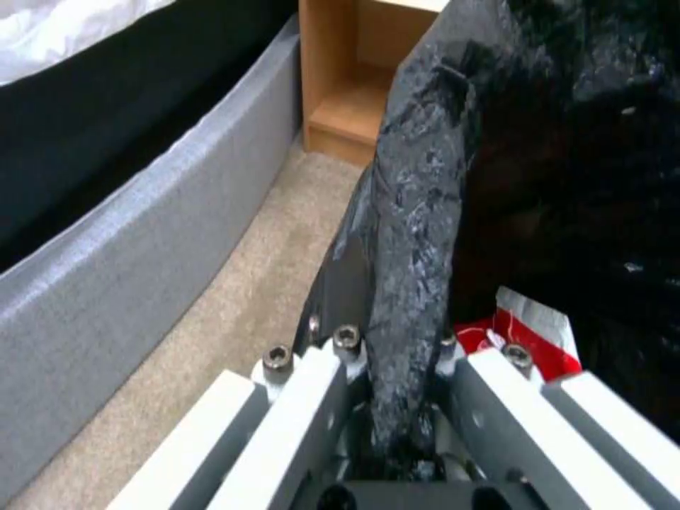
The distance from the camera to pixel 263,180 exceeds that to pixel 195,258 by 15.4 centimeters.
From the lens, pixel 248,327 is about 55.3 centimeters away.
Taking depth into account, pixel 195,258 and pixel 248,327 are 11.8 centimeters apart.
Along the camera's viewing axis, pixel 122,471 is 42.9 centimeters out.
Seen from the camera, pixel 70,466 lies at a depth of 43.0 centimeters.
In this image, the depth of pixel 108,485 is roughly 42.0 centimeters.
